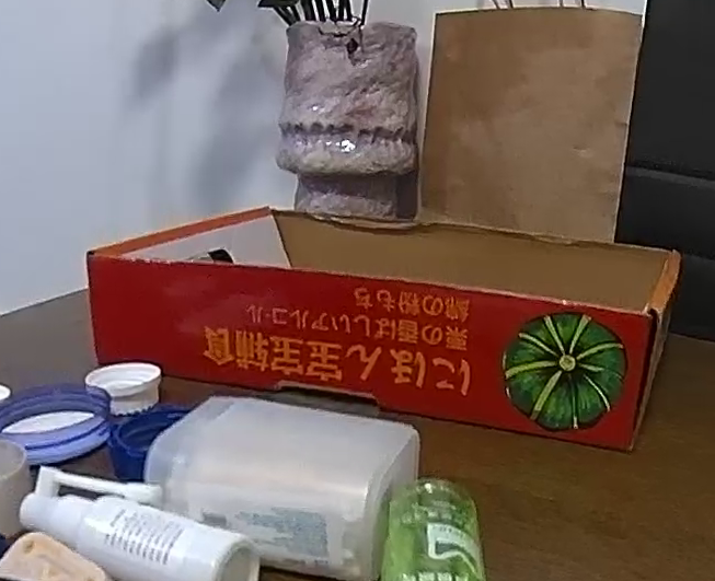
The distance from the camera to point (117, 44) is 105 centimeters.
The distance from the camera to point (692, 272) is 61 centimeters.
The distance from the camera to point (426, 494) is 26 centimeters.
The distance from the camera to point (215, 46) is 97 centimeters.
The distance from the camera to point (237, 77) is 96 centimeters.
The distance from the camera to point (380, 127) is 75 centimeters.
